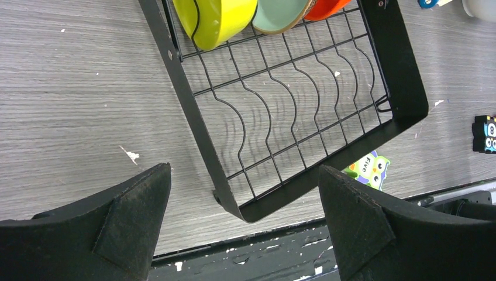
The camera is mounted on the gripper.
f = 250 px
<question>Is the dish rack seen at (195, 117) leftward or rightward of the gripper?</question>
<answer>left</answer>
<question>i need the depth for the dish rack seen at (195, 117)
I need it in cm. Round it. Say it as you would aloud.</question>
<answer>twenty-one centimetres</answer>
